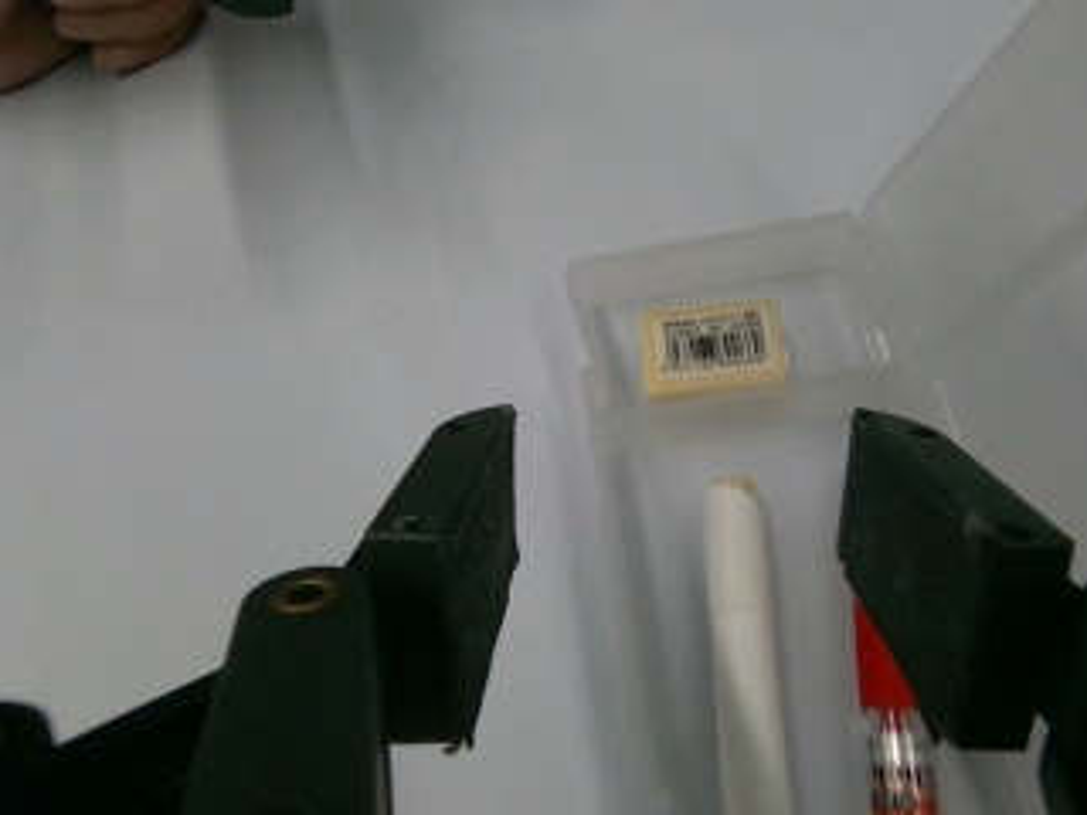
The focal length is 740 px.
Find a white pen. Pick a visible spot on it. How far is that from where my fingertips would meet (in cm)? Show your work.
Where the fingertips would meet: pixel (665, 450), depth ≈ 11.2 cm
White pen: pixel (749, 646), depth ≈ 14.7 cm
Forward = object depth - fingertip depth = 14.7 - 11.2 = 3.5 cm
Right of the fingertips ≈ 2.0 cm
Down from the fingertips ≈ 4.1 cm
Straight-line distance = sqrt(forward^2 + right^2 + down^2) = sqrt(3.5^2 + 2.0^2 + 4.1^2) = 5.7 cm
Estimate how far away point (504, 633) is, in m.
0.161
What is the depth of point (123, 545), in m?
0.180
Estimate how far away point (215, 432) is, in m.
0.191
